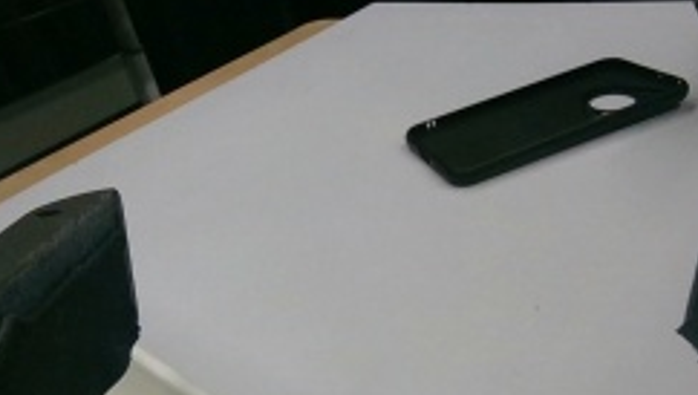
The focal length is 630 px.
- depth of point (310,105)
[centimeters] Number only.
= 51.5
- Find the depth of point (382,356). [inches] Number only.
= 10.1
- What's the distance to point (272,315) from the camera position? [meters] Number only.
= 0.294
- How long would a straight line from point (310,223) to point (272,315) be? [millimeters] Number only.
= 78
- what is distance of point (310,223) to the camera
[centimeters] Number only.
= 35.9
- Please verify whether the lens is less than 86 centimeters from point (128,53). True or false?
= false
